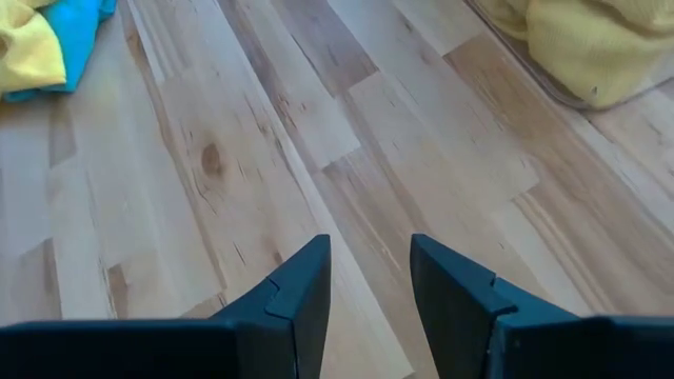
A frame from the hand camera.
Question: Which half of a non-mirrored copy of this photo contains the part of the blue towel near 74,16, right or left?
Answer: left

Question: Suppose the picture is rotated 270 degrees clockwise. Is the blue towel near 74,16 then in the top or bottom half?
Answer: bottom

Question: If you covered the half of the photo that does show the part of the yellow towel near 600,41, which half would stay visible, right or left?
Answer: left

